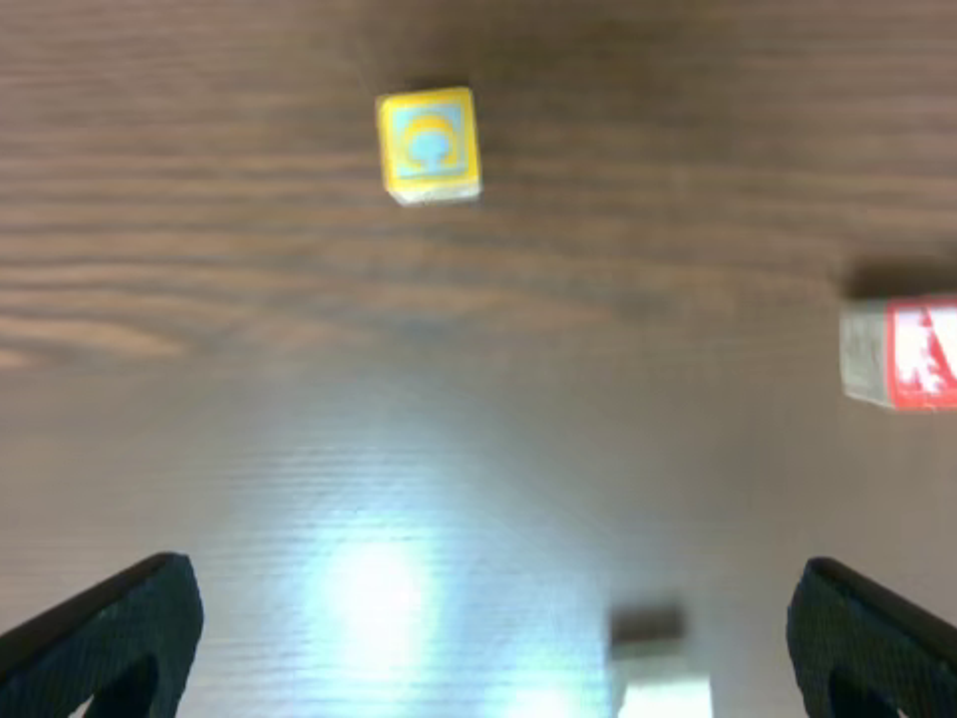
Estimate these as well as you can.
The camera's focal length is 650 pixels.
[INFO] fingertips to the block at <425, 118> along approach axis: 5.9 in.
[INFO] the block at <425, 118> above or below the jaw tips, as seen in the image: Above.
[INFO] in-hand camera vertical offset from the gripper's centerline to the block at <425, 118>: 2.0 in up.
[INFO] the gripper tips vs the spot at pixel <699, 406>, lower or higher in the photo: Lower.
